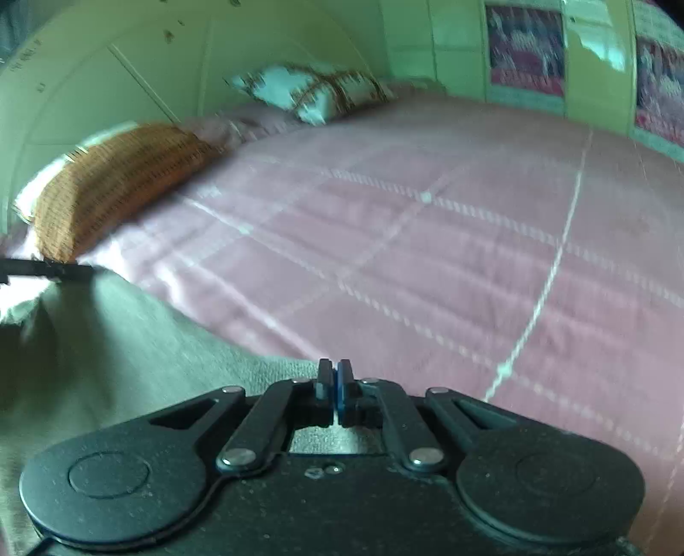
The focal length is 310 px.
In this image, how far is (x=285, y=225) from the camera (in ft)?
1.046

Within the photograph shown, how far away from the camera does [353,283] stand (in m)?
0.239

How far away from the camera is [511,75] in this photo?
1040 mm

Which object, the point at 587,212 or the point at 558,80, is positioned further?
the point at 558,80

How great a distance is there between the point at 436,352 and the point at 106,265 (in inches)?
14.92

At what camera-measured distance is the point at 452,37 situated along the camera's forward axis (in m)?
1.102

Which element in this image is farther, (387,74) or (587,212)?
(387,74)

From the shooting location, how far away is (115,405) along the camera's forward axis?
0.159 m

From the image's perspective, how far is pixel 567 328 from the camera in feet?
0.551

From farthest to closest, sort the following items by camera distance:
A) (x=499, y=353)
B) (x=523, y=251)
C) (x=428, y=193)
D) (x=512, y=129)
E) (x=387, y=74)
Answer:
(x=387, y=74), (x=512, y=129), (x=428, y=193), (x=523, y=251), (x=499, y=353)

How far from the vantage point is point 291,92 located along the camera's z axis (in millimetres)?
668

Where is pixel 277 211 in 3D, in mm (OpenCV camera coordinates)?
(-62, -86, 345)

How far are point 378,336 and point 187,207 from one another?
345 millimetres

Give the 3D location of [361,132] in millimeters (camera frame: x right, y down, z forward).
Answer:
(54, -298, 554)

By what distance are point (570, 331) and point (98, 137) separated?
73.8 centimetres

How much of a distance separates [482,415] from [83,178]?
57.8 centimetres

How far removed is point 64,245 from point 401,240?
0.483 metres

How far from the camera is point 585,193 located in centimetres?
29.2

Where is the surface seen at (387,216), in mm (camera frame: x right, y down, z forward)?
(53, -70, 301)

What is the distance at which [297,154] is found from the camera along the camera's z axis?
49.7cm

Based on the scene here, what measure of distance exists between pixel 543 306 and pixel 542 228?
10.7cm

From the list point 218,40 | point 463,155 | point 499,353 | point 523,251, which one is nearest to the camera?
point 499,353
